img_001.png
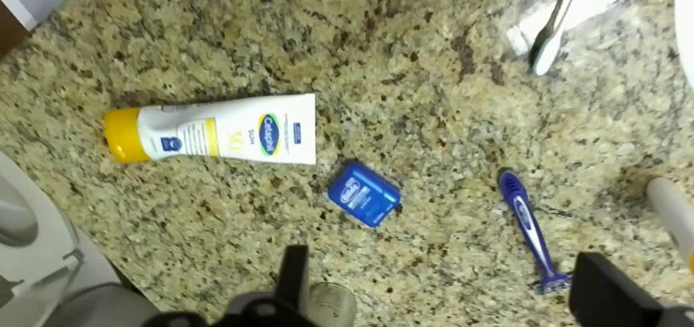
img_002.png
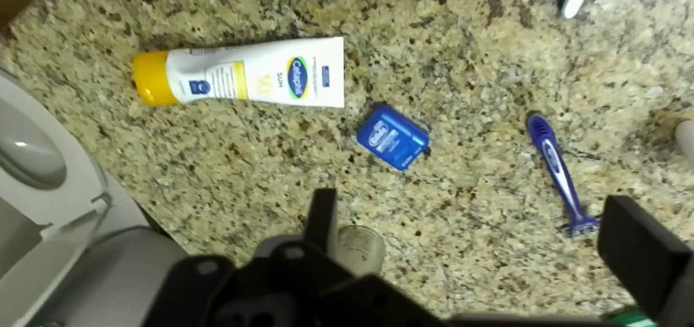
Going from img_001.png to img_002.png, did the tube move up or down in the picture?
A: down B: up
B
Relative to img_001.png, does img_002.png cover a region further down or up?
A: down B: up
A
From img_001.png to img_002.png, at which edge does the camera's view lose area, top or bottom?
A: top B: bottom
A
